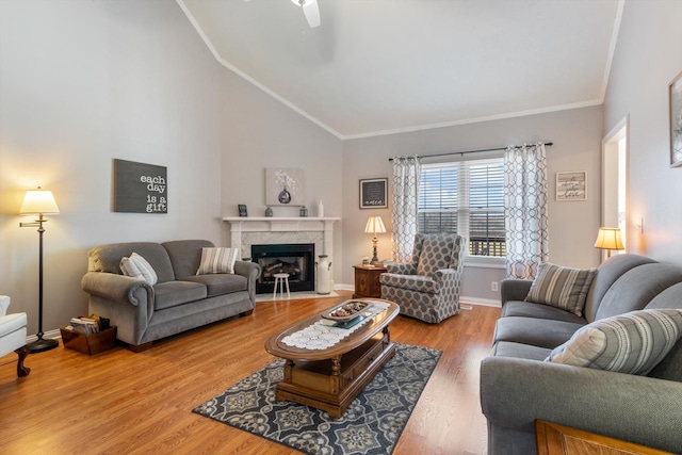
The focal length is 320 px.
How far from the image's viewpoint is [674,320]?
112 cm

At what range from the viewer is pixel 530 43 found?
3270 millimetres

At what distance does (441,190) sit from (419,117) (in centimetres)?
114

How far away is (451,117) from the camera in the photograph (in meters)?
4.69

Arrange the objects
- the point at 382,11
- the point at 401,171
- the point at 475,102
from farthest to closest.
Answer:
1. the point at 401,171
2. the point at 475,102
3. the point at 382,11

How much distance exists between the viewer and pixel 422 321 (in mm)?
3812

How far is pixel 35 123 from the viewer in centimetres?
301

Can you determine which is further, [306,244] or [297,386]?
[306,244]

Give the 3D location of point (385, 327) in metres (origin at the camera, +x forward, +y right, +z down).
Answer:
(2.63, 0.36, 0.82)

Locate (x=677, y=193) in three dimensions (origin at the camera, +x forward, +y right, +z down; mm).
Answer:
(2062, 2159, -219)

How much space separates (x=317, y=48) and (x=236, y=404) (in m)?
3.74

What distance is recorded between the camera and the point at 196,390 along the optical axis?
2244 millimetres

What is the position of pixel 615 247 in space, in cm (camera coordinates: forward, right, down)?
(295, 252, 19)

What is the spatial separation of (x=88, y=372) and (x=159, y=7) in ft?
13.3

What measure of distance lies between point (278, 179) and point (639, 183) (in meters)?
4.25

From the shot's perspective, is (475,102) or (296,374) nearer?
(296,374)

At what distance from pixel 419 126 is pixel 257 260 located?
329cm

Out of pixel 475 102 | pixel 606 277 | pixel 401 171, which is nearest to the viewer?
pixel 606 277

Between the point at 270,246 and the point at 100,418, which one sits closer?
the point at 100,418

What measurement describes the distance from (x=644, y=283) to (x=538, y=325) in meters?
0.61

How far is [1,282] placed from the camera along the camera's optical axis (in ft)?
9.43

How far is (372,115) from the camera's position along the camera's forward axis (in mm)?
4949

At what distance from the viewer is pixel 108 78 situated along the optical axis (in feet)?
11.5
